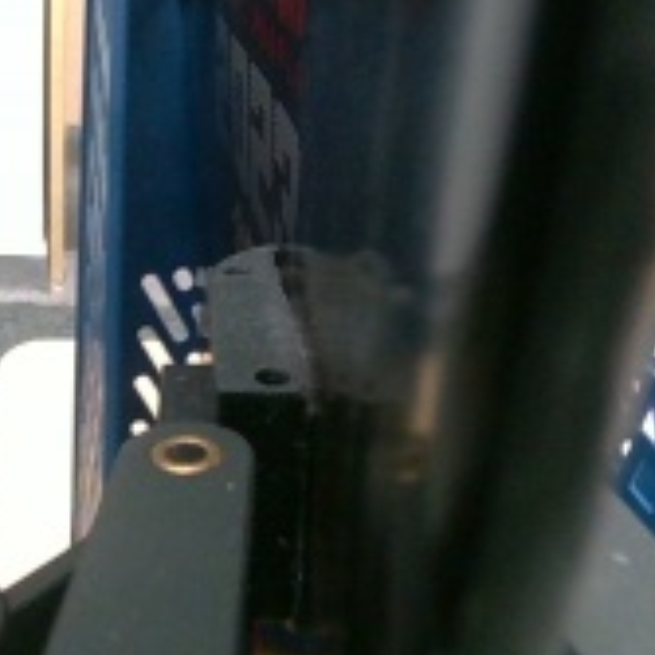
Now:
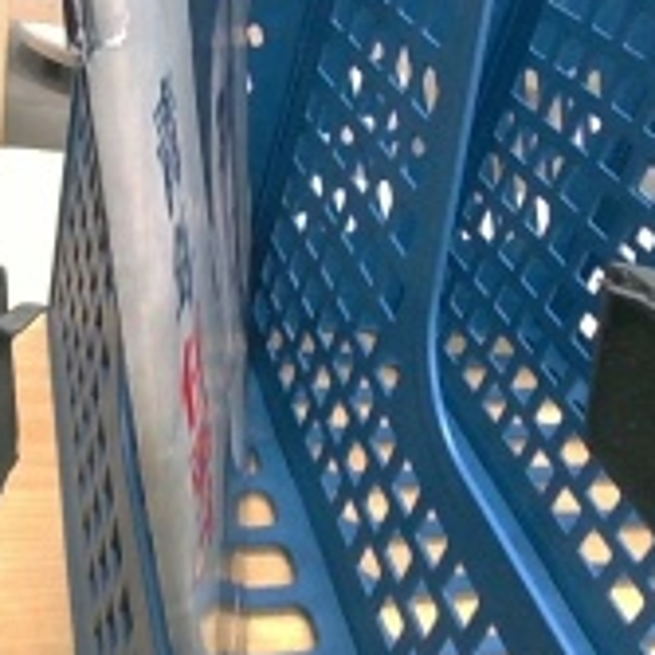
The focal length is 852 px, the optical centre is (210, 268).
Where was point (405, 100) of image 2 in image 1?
hidden
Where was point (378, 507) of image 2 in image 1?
out of view
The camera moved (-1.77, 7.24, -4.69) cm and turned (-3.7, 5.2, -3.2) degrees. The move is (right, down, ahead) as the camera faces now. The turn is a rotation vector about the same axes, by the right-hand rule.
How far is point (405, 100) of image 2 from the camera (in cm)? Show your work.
Same point in image 1: hidden, so can't triangulate
Depth ~ 24.4 cm
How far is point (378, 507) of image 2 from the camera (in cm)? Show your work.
Same point in image 1: out of view, so can't triangulate
Depth ~ 28.5 cm
